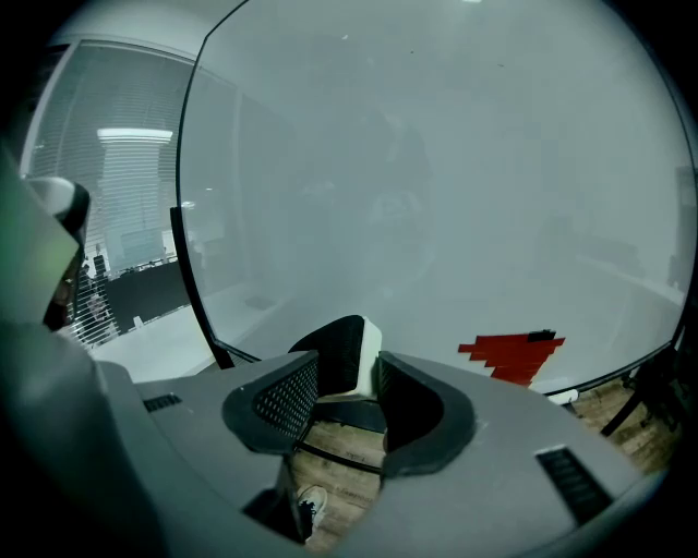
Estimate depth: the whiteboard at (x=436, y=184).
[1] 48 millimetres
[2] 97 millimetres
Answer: 2
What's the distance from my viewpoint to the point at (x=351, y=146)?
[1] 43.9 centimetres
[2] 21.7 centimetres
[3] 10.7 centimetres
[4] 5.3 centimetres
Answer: 3
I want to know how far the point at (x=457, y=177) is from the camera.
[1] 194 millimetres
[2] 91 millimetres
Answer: 2
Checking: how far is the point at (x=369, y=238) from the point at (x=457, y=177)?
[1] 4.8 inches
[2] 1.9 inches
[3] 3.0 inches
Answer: 3
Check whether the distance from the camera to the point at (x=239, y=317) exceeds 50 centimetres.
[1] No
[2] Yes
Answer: 1
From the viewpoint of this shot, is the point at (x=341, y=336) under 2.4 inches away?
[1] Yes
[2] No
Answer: 2
